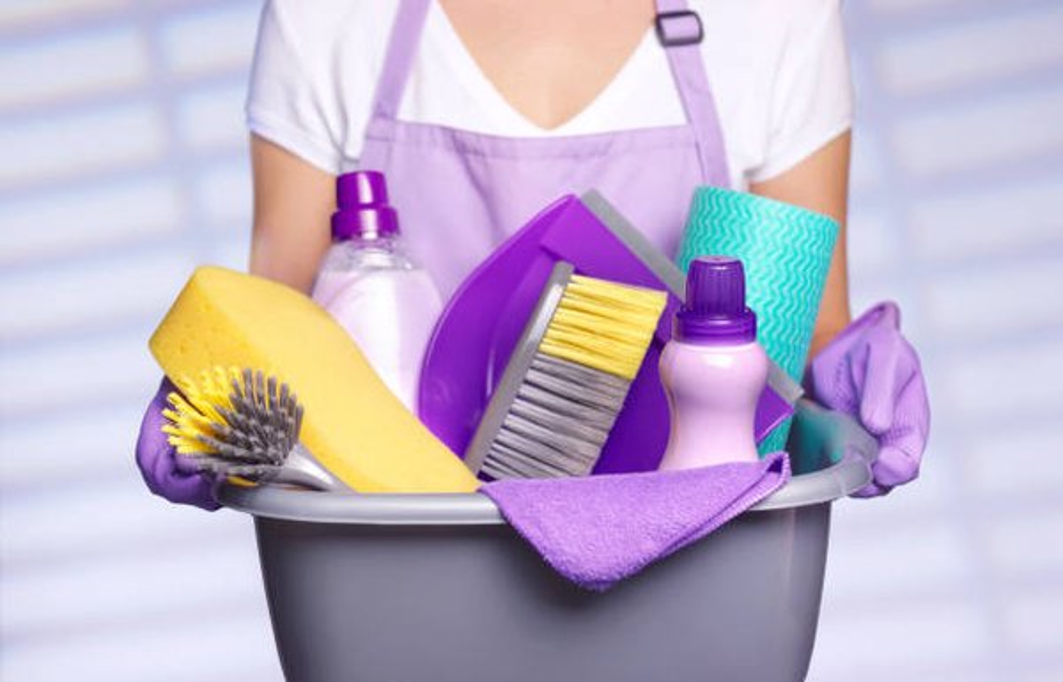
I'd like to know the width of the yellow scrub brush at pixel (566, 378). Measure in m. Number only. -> 0.07
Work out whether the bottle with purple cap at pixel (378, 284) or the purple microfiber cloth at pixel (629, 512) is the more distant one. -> bottle with purple cap
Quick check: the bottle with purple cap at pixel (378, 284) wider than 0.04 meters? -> yes
